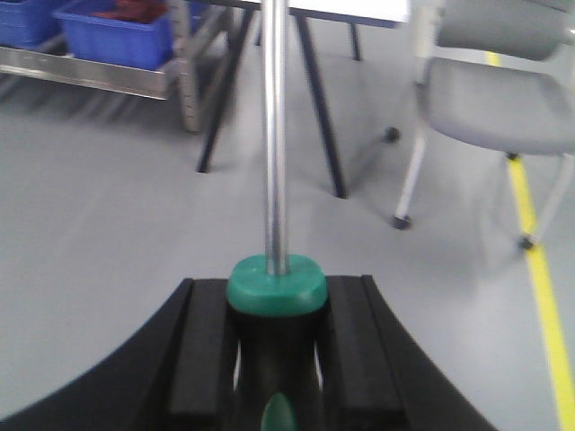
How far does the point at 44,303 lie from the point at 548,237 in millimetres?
1677

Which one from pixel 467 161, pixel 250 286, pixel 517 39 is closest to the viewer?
pixel 250 286

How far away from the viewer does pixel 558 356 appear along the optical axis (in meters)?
1.284

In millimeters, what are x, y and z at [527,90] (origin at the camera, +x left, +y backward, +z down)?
(-797, -1433, -336)

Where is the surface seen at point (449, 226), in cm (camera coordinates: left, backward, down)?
(-61.2, -159.6, 11.4)

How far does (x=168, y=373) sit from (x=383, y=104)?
2126mm

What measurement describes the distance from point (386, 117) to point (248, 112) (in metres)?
0.628

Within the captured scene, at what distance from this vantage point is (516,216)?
1.648 metres

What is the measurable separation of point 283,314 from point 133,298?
1.342m

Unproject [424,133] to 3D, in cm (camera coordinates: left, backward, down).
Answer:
(-45.6, -139.2, -19.3)

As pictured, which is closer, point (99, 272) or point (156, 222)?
point (99, 272)

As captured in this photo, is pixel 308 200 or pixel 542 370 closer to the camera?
pixel 542 370

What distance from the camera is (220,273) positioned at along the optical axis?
1.412 meters

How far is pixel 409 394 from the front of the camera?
2.84 inches

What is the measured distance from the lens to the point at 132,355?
0.080 meters

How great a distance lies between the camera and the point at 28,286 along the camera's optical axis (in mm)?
1344

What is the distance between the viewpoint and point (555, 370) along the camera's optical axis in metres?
1.253

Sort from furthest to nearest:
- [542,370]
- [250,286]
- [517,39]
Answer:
[517,39] → [542,370] → [250,286]

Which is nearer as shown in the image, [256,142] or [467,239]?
[467,239]

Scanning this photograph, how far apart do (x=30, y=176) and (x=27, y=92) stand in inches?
22.10

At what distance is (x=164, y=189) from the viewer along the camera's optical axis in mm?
1648

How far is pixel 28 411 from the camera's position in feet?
0.214

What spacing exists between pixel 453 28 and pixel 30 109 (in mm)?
1710
